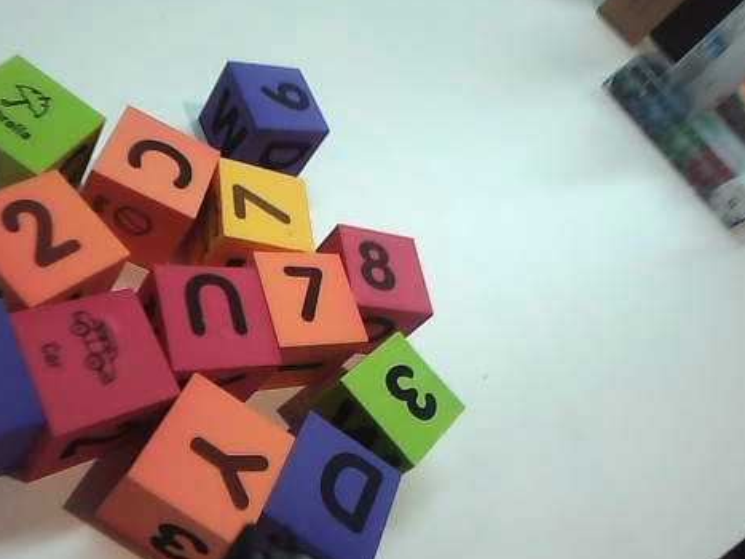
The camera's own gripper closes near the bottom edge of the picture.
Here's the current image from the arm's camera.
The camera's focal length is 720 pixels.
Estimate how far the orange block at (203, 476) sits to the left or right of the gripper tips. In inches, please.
Left: 1.6 inches
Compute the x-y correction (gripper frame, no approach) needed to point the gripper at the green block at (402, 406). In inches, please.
Right: 1.5 inches and down: 5.5 inches
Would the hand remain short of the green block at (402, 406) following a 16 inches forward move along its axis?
No
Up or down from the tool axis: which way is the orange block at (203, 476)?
Down
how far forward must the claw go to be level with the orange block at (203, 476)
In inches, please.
Approx. 5.2 inches
